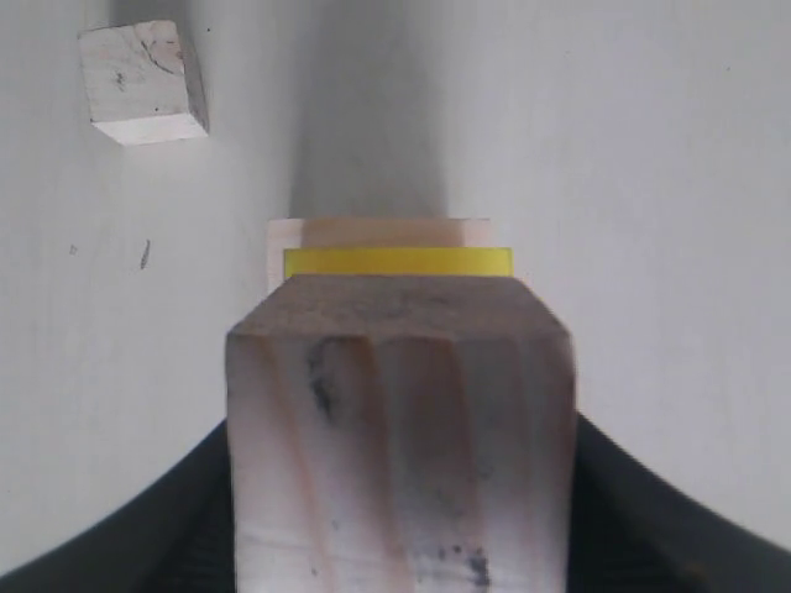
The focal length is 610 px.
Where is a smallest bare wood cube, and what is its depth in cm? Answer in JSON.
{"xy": [402, 416], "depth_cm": 7.7}
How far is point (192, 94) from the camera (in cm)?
27.9
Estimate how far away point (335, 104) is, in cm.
31.4
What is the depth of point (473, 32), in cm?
32.3
